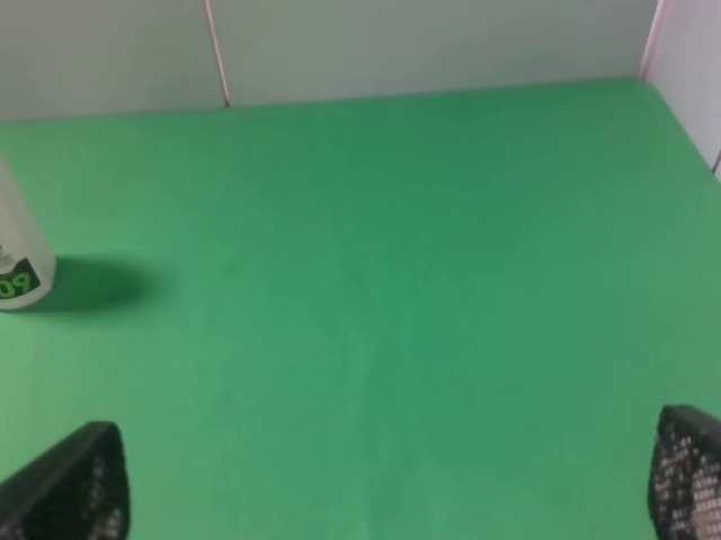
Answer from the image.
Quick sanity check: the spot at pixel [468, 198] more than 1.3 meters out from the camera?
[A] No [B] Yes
A
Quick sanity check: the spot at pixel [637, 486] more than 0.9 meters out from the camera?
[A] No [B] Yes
A
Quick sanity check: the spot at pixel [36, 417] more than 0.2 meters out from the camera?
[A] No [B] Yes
B
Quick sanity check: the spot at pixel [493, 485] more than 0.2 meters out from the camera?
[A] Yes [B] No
A
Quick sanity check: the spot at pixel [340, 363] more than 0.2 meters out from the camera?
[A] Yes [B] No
A
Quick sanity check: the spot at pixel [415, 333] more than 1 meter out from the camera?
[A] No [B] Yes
A
